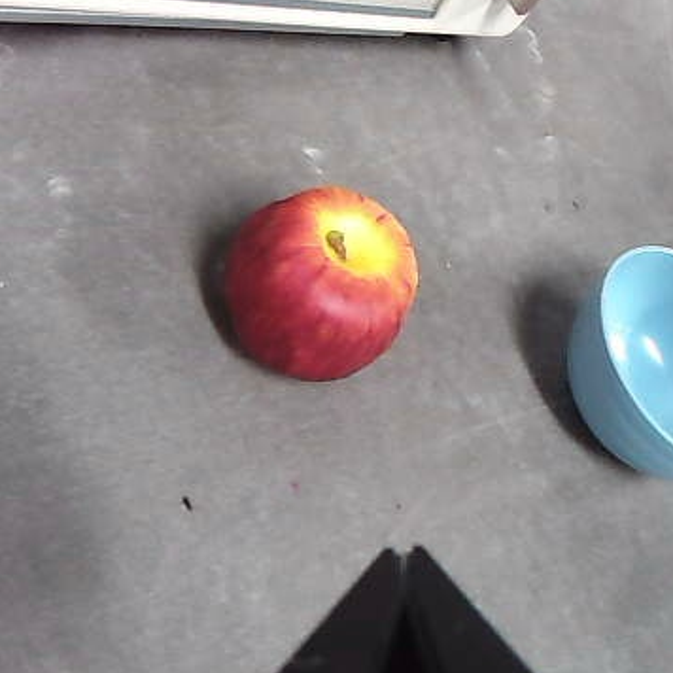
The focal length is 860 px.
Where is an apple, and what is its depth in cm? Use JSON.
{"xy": [322, 263], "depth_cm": 31.2}
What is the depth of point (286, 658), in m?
0.309
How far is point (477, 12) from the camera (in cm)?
46.8
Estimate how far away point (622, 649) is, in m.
0.387
